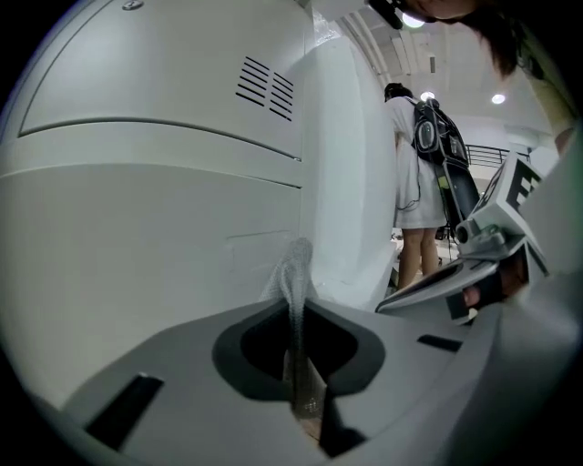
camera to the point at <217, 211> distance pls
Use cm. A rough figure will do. Looks like 8 centimetres.
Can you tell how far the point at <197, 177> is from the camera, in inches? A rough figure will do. Roughly 3 inches.
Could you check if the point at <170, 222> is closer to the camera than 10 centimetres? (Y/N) Y
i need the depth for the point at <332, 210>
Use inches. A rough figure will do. Maybe 8 inches.
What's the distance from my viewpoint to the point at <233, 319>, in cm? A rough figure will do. 6 centimetres, roughly.
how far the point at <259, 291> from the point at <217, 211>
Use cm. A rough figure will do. It comes to 8 centimetres.
